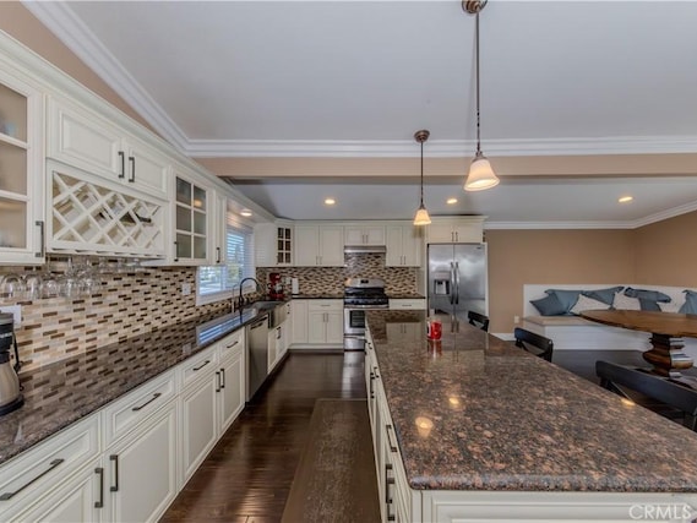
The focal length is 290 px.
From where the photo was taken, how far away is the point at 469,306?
4713 mm

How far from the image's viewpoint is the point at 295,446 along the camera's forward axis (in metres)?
2.25

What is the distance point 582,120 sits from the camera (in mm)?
2382

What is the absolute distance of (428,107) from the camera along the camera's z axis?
2.14 metres

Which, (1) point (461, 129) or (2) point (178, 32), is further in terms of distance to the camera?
(1) point (461, 129)

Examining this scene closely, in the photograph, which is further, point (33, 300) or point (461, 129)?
point (461, 129)

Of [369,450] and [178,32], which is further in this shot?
[369,450]

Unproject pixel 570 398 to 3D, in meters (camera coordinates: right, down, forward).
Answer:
(0.80, 0.50, 1.11)

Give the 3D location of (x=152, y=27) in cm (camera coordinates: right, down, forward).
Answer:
(-97, -115, 139)

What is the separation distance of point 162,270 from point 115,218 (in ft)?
3.10

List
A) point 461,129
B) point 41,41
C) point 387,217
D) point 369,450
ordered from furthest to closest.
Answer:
point 387,217, point 461,129, point 369,450, point 41,41

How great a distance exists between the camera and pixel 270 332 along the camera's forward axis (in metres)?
3.51

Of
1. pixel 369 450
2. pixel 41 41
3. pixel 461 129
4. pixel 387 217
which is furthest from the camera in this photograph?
pixel 387 217

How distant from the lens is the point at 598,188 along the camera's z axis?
4.11 metres

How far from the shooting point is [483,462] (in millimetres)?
737

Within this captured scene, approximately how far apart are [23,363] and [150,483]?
826mm

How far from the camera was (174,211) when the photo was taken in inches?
77.6

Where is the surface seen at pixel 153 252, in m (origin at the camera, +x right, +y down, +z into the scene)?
(-1.24, -0.05, 1.78)

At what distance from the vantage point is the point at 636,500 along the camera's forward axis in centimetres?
74

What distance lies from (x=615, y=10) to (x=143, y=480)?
312cm

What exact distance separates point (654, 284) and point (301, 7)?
21.5 ft

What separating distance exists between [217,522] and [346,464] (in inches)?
30.2

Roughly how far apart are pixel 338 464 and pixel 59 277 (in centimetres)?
187
